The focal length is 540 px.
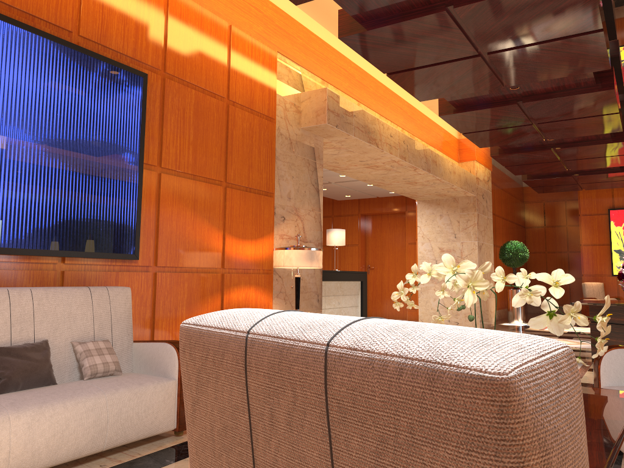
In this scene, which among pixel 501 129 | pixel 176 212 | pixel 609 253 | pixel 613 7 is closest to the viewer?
pixel 176 212

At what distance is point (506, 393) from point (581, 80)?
7004mm

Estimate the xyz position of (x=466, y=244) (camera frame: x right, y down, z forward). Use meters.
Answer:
(3.22, 0.67, 11.26)

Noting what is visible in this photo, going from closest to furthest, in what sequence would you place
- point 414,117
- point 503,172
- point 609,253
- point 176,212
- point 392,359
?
1. point 392,359
2. point 176,212
3. point 414,117
4. point 609,253
5. point 503,172

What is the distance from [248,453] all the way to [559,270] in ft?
5.31

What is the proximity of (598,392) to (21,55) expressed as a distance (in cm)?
374

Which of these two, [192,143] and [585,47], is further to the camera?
[585,47]

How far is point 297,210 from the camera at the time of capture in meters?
6.11

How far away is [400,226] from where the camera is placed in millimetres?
13890

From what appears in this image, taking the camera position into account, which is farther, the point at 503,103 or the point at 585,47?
the point at 503,103

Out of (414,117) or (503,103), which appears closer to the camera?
(503,103)

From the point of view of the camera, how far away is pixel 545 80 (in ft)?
21.2

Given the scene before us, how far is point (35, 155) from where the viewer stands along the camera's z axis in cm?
342

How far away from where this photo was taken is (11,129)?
329cm

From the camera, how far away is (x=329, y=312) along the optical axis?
9.71 meters

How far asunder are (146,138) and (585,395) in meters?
3.42

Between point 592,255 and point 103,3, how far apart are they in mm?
13811

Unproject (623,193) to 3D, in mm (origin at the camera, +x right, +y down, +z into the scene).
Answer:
(8046, -489, 13966)

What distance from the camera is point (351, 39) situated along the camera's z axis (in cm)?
517

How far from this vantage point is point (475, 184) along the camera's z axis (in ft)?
36.8

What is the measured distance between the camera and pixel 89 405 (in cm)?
287

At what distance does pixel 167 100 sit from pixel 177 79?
256mm

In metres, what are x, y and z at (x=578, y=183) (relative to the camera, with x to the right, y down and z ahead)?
(6.34, -0.70, 12.83)
